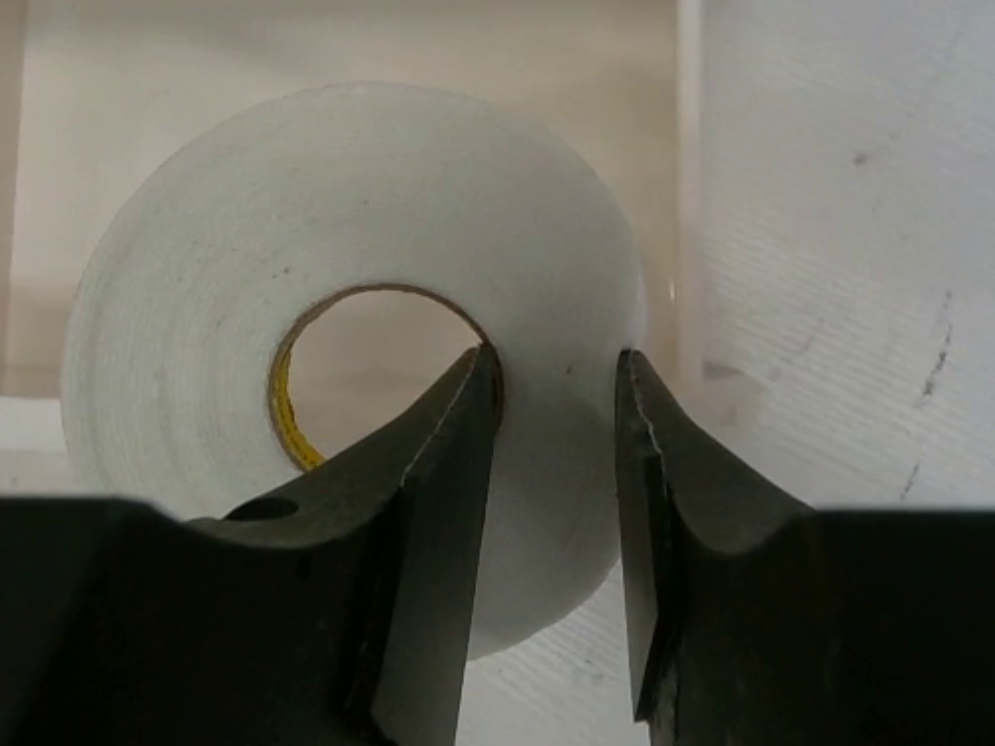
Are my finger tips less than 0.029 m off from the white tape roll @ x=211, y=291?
No.
